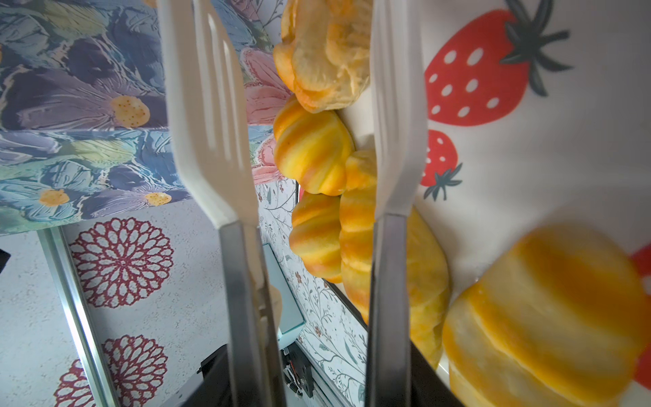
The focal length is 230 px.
teleop check: sideways distance from claw to the strawberry-printed tray at column 539, row 83? A rough figure will do.
Answer: Looks like 4 inches right.
quick one: wrist camera frame, up or down for the fingers to point at the strawberry-printed tray at column 539, row 83
Answer: Up, in the camera frame.
